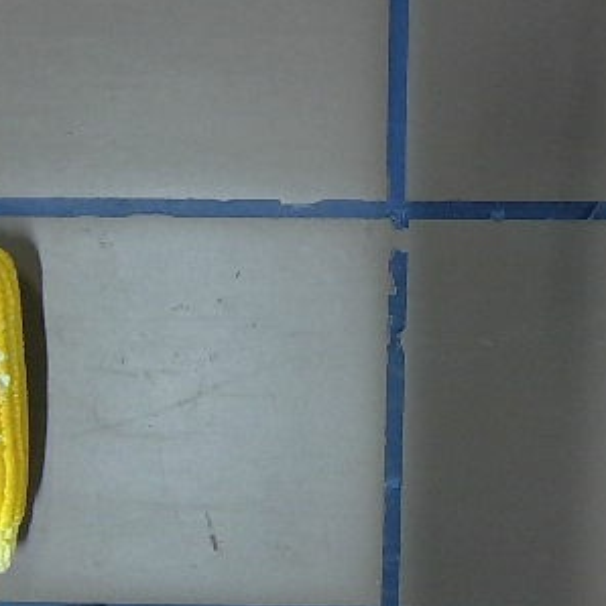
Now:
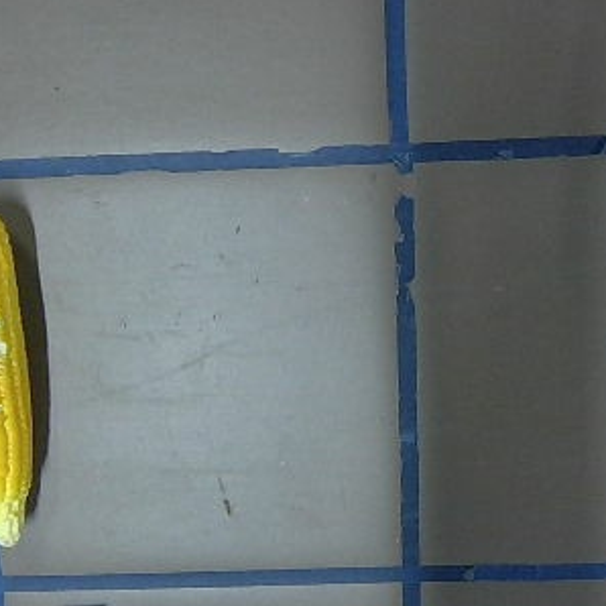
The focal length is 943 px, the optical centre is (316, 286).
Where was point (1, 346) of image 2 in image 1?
[4, 379]
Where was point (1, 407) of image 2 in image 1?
[0, 438]
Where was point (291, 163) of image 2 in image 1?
[292, 214]
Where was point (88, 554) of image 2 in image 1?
[76, 582]
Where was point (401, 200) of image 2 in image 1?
[395, 254]
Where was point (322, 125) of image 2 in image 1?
[323, 179]
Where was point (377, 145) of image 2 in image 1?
[375, 201]
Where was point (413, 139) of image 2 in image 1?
[410, 197]
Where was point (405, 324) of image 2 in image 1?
[395, 373]
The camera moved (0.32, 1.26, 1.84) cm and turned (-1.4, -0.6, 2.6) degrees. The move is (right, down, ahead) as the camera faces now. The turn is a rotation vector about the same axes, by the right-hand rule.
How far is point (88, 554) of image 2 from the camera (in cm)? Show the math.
Match in image 1: (76, 582)
Lens distortion: small
Corrected for the turn = (76, 582) rotated by (1.4, 0.6, -2.6) degrees = (101, 566)
Parallax in x = 101 - 88 = 13 px
Pixels from centre = 101 - 316 = -215 px
Depth = (focal length * move right - pixels from centre * move ahead) / parallax = (943 * 0.32 - (-215) * 1.84) / 13 = (301.76 - (-395.6)) / 13 = 697.36 / 13 = 53.6 cm
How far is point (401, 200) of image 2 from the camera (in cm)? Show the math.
Match in image 1: (395, 254)
Lens distortion: small
Corrected for the turn = (395, 254) rotated by (1.4, 0.6, -2.6) degrees = (403, 227)
Parallax in y = 227 - 200 = 27 px
Pixels from centre = 227 - 286 = -59 px
Depth = (focal length * move down - pixels from centre * move ahead) / parallax = (943 * 1.26 - (-59) * 1.84) / 27 = (1188.18 - (-108.56)) / 27 = 1296.74 / 27 = 48.0 cm
